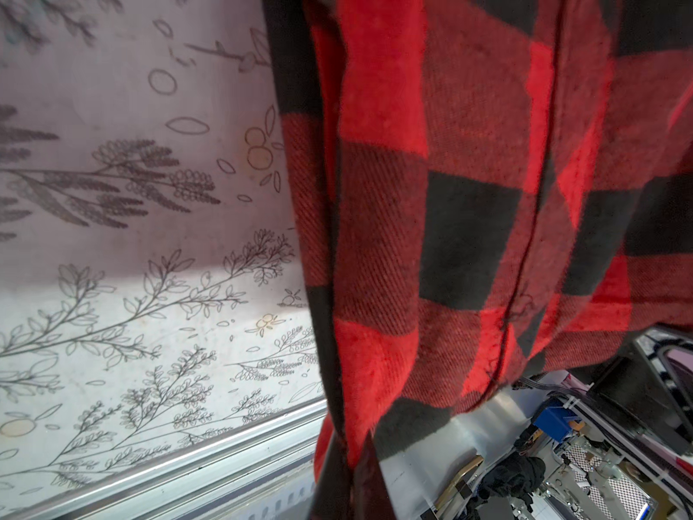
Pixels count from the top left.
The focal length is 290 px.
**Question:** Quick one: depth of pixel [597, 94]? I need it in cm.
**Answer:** 9.9 centimetres.

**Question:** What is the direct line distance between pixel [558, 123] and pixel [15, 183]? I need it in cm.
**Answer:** 15.8 centimetres.

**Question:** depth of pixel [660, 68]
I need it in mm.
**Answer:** 96 millimetres.

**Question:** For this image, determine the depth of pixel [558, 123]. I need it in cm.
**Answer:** 9.4 centimetres.

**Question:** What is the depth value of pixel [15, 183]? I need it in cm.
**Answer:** 7.8 centimetres.

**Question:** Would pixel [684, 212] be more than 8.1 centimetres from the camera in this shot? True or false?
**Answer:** True.

